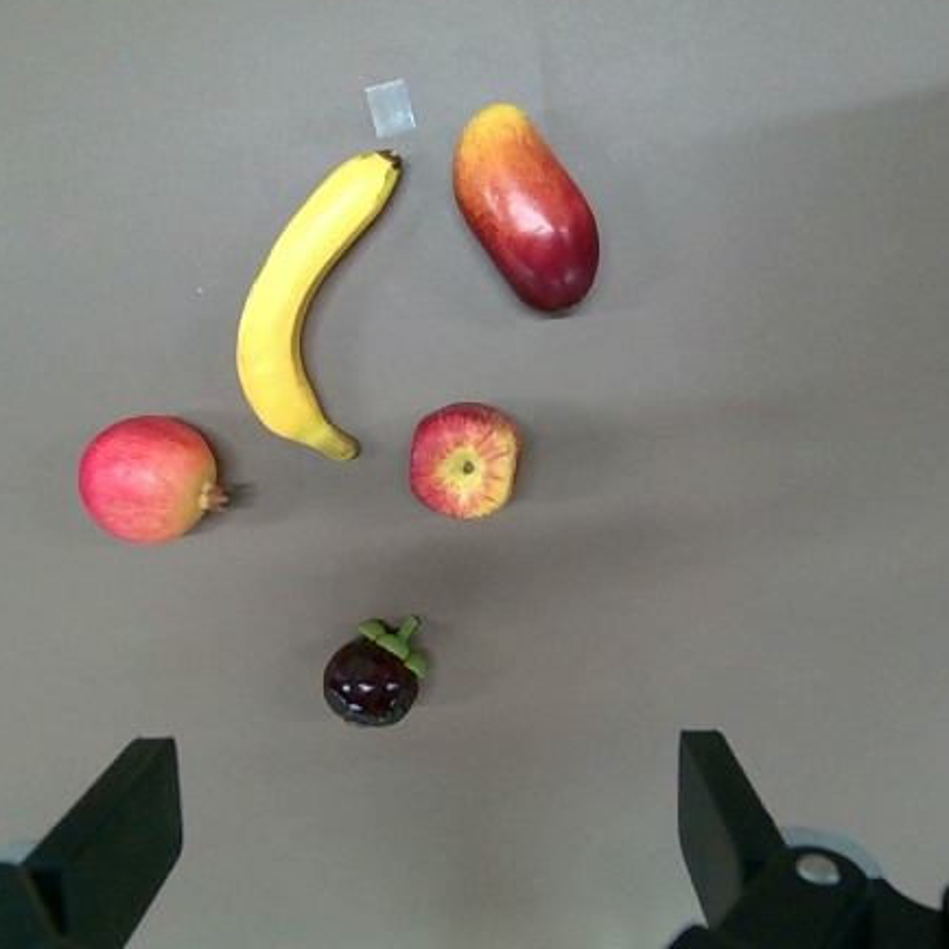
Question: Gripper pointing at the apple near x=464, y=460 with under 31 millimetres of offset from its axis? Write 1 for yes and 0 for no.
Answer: 1

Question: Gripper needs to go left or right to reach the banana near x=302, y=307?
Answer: left

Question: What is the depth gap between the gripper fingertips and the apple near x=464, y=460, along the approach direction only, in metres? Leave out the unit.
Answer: 0.33

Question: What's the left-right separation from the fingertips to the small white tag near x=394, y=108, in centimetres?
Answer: left: 5

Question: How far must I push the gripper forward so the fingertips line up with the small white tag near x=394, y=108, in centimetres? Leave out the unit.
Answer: 36

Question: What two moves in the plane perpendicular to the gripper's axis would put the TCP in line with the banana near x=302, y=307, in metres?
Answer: left: 0.10, up: 0.11

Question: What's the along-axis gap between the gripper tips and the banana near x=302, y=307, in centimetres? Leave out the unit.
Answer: 36

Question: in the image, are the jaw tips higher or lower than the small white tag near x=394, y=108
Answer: lower

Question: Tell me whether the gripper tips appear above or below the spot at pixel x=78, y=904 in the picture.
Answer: above

